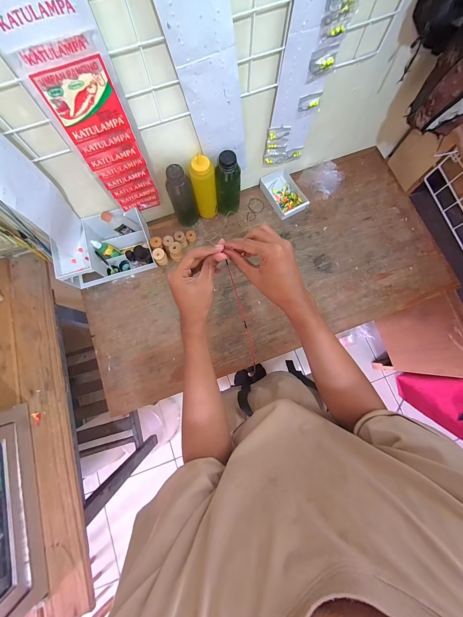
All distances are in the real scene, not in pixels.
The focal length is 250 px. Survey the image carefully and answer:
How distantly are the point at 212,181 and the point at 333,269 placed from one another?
40.2cm

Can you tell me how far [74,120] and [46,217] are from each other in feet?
0.621

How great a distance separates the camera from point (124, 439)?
3.138ft

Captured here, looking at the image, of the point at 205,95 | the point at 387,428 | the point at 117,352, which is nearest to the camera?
the point at 387,428

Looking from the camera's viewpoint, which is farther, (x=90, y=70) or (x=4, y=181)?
(x=4, y=181)

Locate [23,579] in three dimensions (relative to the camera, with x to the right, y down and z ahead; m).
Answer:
(-0.370, 0.481, 0.440)

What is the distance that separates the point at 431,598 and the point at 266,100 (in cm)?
70.4

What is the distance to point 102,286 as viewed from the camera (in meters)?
0.677

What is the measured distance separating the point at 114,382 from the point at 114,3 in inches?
26.93

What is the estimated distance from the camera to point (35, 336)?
1.880ft

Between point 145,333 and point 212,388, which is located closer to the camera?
point 212,388

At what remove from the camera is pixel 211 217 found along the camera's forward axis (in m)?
0.721

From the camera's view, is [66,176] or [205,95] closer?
[205,95]

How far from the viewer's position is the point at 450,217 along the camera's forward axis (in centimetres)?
70.5

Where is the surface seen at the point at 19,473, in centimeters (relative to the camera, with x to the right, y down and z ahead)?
(-41.6, 32.4, 48.0)

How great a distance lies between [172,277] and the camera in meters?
0.341

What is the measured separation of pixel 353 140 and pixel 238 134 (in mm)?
389

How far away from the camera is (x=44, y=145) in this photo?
0.427m

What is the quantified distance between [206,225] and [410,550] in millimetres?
711

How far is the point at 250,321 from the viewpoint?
0.668 meters

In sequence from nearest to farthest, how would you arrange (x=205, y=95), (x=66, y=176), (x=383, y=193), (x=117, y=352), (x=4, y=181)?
(x=4, y=181), (x=205, y=95), (x=66, y=176), (x=117, y=352), (x=383, y=193)

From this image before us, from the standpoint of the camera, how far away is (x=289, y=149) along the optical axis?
23.94 inches

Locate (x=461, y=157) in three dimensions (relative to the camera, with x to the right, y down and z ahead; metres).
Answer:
(0.572, -0.375, 0.616)
